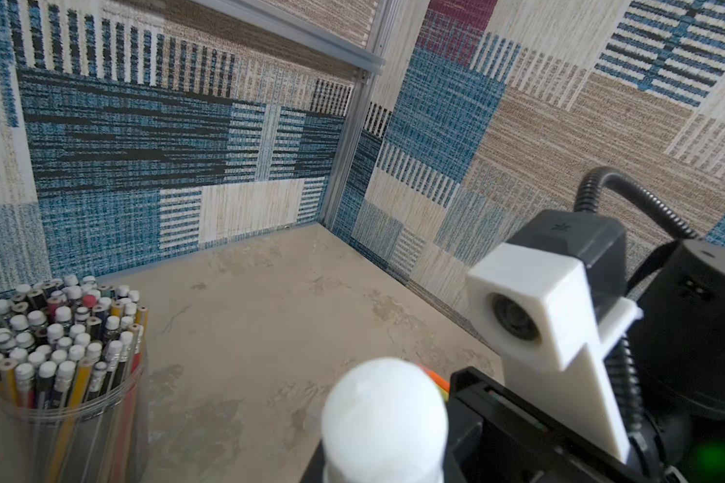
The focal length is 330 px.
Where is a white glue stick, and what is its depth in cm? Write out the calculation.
Position in the image: (383, 415)
Opposite edges: (325, 463), (443, 463)
Apparent size = 443 − 325 = 118 px
True size ≈ 2.0 cm
Distance = focal length × true size / apparent size = 330 × 2.0 / 118 = 5.6 cm
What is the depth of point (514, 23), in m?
0.584
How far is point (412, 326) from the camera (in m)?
0.659
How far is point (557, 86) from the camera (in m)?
0.575
